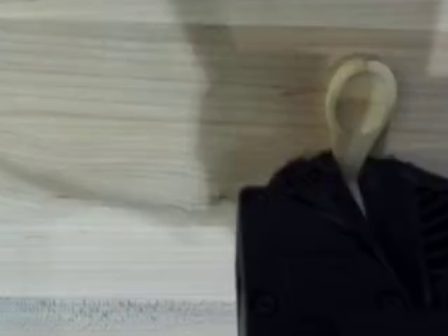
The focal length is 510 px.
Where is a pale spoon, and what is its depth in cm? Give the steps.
Location: (360, 113)
Opposite edges: (325, 113), (383, 136)
Span in pixels = √((383 - 325)² + (136 - 113)²) = 62 px
Real span ≈ 2.5 cm
Distance = focal length × real span / span in pixels = 510 × 2.5 / 62 = 20.6 cm
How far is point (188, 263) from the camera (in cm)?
23.5
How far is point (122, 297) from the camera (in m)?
0.245
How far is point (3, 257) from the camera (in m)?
0.232
